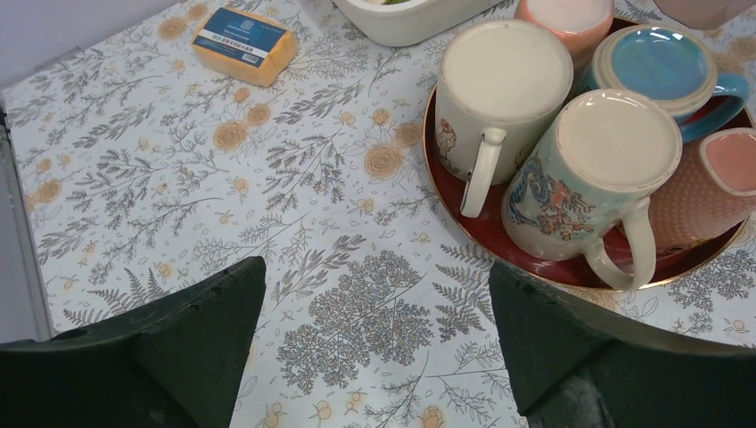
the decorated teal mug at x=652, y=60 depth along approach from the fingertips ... 189 millimeters
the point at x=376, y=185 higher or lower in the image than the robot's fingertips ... higher
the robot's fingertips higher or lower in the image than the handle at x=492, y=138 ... lower
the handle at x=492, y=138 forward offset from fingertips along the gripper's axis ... 148 millimeters
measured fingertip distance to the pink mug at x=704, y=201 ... 258 millimeters
